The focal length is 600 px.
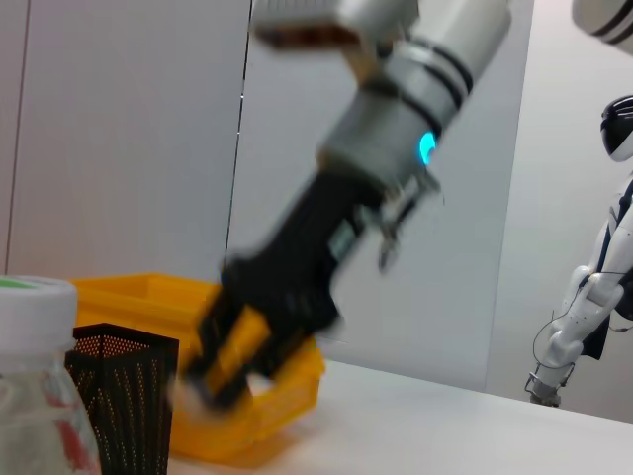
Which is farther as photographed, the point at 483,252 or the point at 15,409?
the point at 483,252

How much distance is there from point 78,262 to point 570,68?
2.008 meters

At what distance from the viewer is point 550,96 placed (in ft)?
7.115

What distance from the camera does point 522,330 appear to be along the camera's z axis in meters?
2.226

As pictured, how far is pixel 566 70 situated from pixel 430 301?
5.471ft

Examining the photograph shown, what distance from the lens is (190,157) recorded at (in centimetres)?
80.8

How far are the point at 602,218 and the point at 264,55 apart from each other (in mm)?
1649

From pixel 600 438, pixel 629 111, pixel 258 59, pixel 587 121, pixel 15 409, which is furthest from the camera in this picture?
pixel 587 121

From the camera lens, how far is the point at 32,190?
0.574m

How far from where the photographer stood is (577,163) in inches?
84.31

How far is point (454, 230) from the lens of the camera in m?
0.817

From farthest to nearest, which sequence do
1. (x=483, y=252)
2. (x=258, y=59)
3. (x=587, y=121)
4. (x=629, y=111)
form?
(x=587, y=121), (x=629, y=111), (x=258, y=59), (x=483, y=252)

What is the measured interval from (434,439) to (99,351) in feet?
1.090

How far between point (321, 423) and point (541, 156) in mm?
1838

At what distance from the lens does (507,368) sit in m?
2.245

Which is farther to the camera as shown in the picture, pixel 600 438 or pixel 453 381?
pixel 453 381

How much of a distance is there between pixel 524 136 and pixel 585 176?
0.823 ft

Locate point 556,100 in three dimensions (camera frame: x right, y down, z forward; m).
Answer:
(0.876, -0.498, 2.163)

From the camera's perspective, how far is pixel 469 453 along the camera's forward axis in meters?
0.569

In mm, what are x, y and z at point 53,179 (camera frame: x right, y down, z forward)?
(-251, -60, 597)

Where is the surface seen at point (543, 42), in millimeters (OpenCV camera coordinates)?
(836, -711, 2180)

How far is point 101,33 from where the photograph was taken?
2.074 ft

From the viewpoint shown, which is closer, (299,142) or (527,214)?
(299,142)
